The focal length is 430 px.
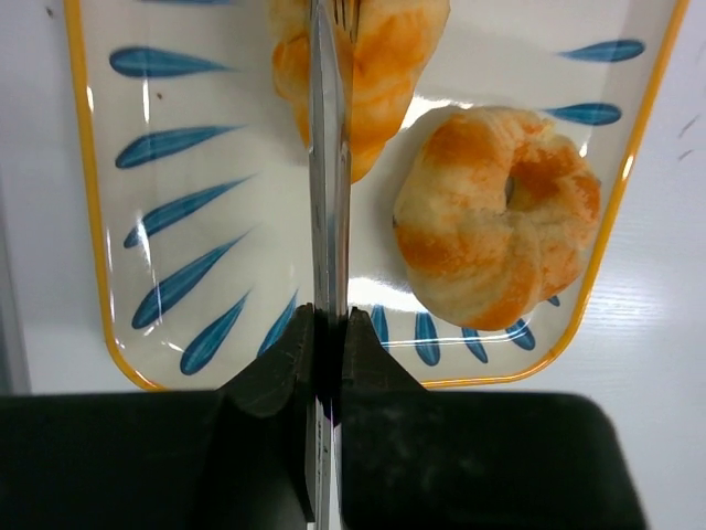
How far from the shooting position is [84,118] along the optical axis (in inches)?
6.79

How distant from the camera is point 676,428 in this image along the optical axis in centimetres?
36.4

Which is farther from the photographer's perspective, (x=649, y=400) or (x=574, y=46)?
(x=649, y=400)

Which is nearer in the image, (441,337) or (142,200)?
(142,200)

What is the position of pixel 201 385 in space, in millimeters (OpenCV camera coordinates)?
(-83, 64, 230)

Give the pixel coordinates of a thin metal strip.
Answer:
(329, 199)

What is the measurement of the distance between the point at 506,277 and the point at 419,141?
77mm

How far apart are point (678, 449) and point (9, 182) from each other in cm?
51.1

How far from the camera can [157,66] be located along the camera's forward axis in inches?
6.75

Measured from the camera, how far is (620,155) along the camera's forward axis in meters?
0.242

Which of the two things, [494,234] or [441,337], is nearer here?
[494,234]

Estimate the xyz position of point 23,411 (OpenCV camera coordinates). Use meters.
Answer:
(-0.026, 0.011, 0.033)

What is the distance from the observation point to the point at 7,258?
18.6 centimetres

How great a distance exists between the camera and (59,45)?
0.162 meters

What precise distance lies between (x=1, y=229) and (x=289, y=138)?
0.128m

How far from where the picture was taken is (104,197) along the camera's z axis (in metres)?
0.185

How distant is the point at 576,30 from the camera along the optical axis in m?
0.207

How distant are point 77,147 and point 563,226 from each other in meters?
0.220
